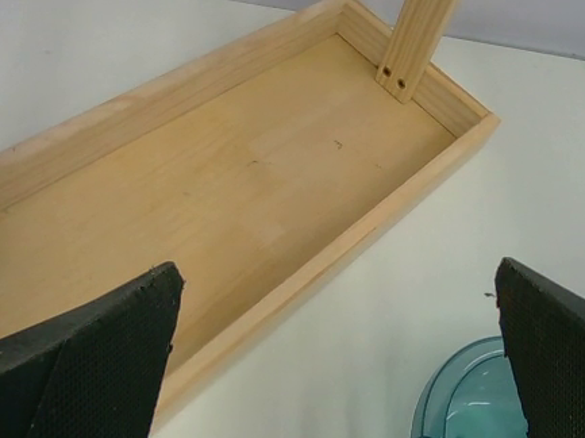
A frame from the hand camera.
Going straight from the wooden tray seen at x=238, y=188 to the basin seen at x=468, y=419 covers 28.3 centimeters.
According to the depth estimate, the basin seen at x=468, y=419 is 42.6 centimeters from the camera.
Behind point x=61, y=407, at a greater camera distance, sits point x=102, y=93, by 44.4 centimeters.
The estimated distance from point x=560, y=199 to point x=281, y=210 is 31.7 centimeters.
